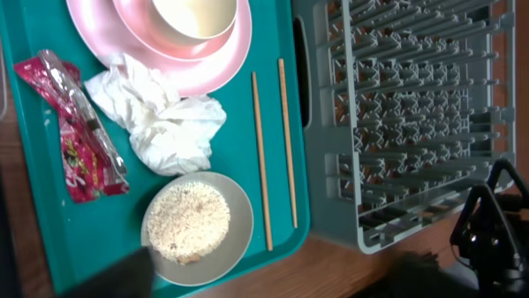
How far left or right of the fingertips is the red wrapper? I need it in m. 0.178 m to the left
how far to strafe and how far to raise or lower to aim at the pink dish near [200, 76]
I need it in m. 0.087 m to the left, then 0.014 m up
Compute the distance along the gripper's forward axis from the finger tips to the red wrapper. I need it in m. 0.164 m
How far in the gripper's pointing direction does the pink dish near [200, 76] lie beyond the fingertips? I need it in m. 0.263 m
